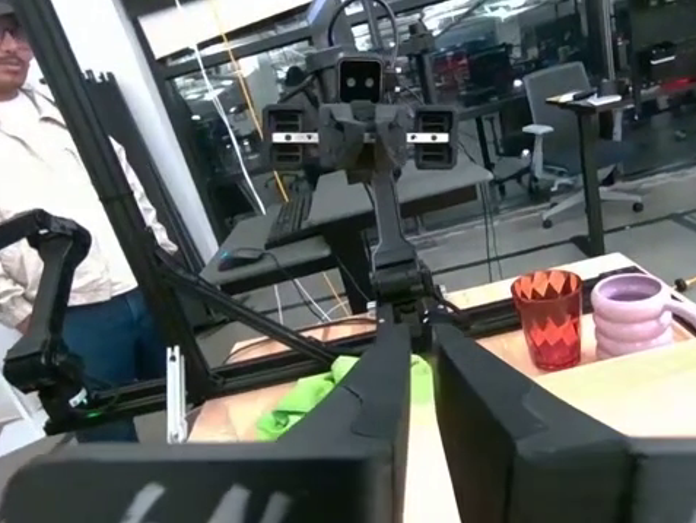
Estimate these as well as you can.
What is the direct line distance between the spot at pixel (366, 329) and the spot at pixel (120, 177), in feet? Approx. 1.5 ft.
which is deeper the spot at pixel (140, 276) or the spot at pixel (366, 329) The spot at pixel (366, 329).
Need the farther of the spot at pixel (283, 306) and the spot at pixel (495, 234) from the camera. The spot at pixel (495, 234).
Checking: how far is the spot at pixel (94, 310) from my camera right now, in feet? Approx. 4.0 ft.
